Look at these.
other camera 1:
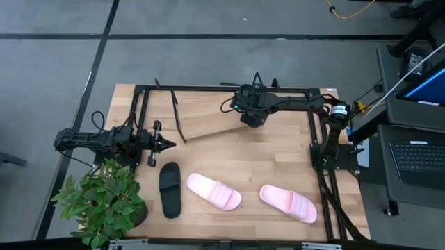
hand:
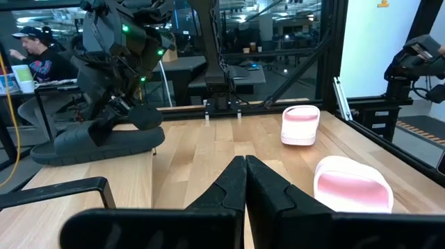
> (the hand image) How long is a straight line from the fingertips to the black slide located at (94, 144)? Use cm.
37.9
